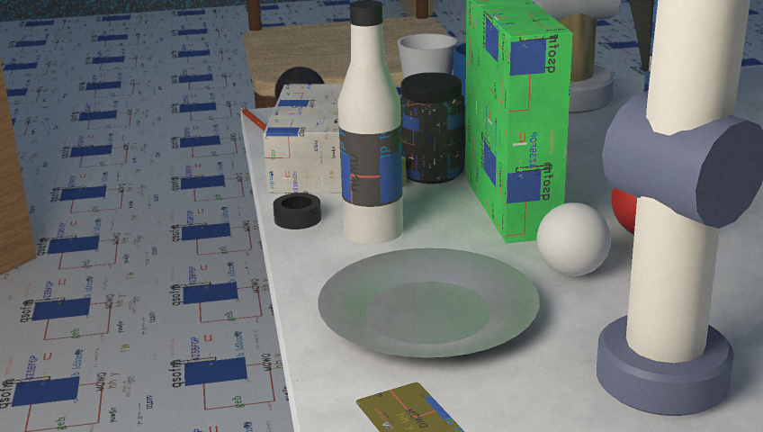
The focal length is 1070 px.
Relative to the camera, is the box at pixel (x=304, y=140) farther off than the ball at pixel (x=573, y=238)? Answer: Yes.
Give the depth of the plate at pixel (x=428, y=302) relative to the camera. (in inches) Number only. Answer: 36.9
Range to the spot at pixel (x=92, y=247) in inches? Number only. Answer: 96.7
Give me the range from the camera to the spot at pixel (x=110, y=121). (in inches) Number only. Answer: 127.3
Less than 70 in between the lens and the spot at pixel (x=420, y=298)? Answer: Yes.
Tell me the distance from the viewpoint to the spot at pixel (x=596, y=67). (in inches) Number only. Answer: 56.6
